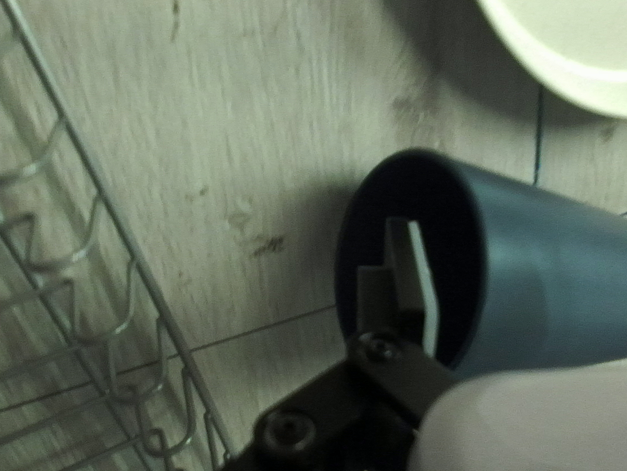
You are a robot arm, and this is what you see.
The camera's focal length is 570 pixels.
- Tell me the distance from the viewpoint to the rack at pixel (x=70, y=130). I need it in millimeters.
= 193
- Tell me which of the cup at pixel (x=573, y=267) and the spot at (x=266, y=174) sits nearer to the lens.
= cup at pixel (x=573, y=267)
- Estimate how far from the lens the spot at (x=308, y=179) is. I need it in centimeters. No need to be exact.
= 23
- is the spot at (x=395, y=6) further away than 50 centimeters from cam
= No.
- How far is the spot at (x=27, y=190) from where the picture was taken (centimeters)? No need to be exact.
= 20
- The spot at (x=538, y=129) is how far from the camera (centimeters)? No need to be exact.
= 25
